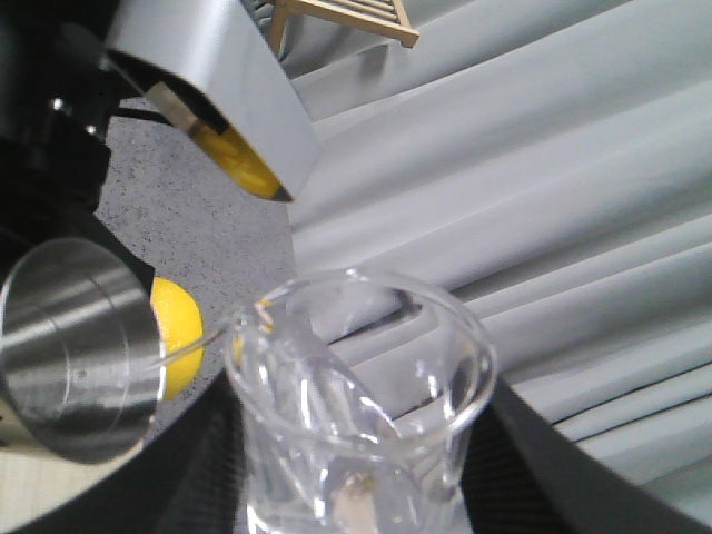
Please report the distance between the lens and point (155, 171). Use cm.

Its depth is about 53.6 centimetres.

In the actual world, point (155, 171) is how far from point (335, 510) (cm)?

Just about 51.9 centimetres.

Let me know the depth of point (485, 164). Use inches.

Its depth is about 30.8 inches.

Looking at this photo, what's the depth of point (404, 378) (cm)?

Close to 9.5 centimetres.

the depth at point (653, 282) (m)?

Close to 0.583 metres.

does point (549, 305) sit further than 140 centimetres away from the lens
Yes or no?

No

